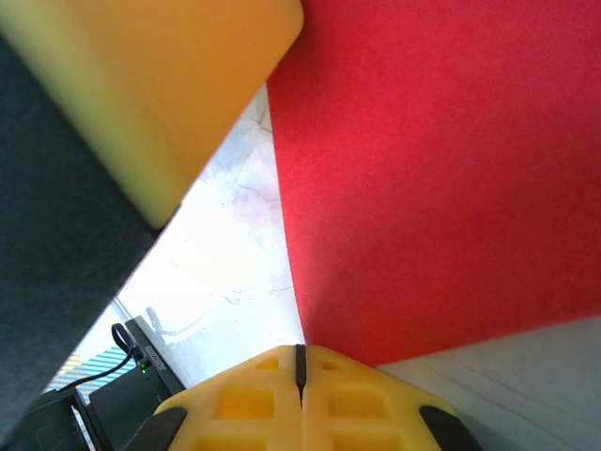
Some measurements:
the spot at (352, 331) observed depth (millimetres) = 77
straight-line distance the spot at (117, 390) to the sheet located at (441, 169) (millimetres) = 379
depth of the spot at (117, 390) (millimetres) = 338
depth of the sheet located at (441, 169) (millimetres) = 47
the spot at (83, 396) z distance from camera (millimetres) = 334
